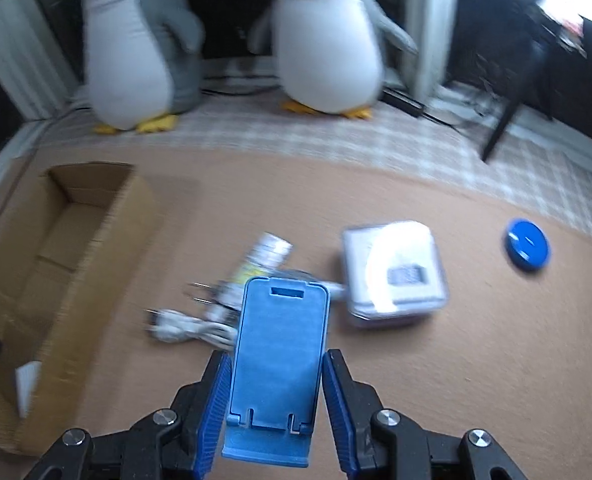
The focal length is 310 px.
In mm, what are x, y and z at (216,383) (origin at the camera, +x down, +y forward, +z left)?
(42, 82, 23)

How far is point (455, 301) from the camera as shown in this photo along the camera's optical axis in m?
0.218

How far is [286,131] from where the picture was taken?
13.54 inches

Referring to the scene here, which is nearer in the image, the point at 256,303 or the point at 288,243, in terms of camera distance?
the point at 256,303

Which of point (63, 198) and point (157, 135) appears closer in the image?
point (63, 198)

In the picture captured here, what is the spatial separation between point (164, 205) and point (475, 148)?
0.353m

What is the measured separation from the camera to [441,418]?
0.172 meters

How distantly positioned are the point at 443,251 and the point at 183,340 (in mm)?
222

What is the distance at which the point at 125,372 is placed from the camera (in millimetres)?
204

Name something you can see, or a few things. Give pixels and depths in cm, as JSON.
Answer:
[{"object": "flat blue plastic phone stand", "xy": [279, 353], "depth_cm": 10.3}]

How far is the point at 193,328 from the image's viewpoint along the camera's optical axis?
20.8cm

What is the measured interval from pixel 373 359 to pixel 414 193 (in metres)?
0.159

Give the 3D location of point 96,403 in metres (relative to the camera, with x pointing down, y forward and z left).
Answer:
(0.130, 0.189, 0.163)

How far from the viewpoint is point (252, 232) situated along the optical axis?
266 mm

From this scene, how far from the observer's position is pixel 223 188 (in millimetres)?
299

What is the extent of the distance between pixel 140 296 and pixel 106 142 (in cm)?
28.8

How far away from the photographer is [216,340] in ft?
0.677

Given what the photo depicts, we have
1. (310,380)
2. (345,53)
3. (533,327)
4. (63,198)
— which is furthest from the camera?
(63,198)
